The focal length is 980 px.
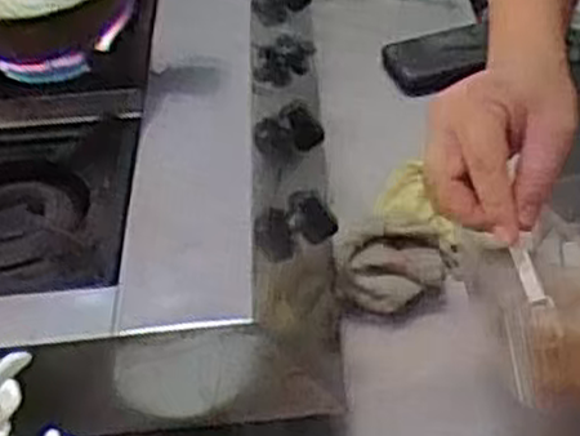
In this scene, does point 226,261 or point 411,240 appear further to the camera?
point 411,240

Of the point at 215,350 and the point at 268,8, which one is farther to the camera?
the point at 268,8

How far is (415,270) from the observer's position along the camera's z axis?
2.461ft

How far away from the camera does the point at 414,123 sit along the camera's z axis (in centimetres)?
112.0

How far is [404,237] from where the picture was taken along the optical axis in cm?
75.3

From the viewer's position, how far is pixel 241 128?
29.92 inches

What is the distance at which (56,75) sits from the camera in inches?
31.37

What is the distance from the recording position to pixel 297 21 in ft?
2.987

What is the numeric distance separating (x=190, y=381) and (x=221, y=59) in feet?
0.976

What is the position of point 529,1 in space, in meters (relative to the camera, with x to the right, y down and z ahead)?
(0.216, -0.195, 0.865)

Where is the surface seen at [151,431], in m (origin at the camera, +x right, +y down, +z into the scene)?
(-0.092, 0.142, 0.665)

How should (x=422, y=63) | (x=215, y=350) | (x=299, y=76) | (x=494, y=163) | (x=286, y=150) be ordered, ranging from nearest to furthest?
(x=494, y=163)
(x=215, y=350)
(x=286, y=150)
(x=299, y=76)
(x=422, y=63)

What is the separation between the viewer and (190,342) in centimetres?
59.9

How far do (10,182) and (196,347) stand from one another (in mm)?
210

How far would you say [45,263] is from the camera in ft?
2.165

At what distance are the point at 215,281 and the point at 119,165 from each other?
131 mm

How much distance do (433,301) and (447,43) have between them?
312 mm

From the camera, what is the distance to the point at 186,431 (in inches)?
26.25

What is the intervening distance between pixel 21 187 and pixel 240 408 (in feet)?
0.737

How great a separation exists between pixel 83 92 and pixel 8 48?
0.067 metres

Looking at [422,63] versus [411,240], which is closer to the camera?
[411,240]

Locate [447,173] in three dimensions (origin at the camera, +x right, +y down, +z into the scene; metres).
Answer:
(0.093, -0.026, 0.571)

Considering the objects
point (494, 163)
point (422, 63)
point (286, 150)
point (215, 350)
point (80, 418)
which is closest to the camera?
point (494, 163)
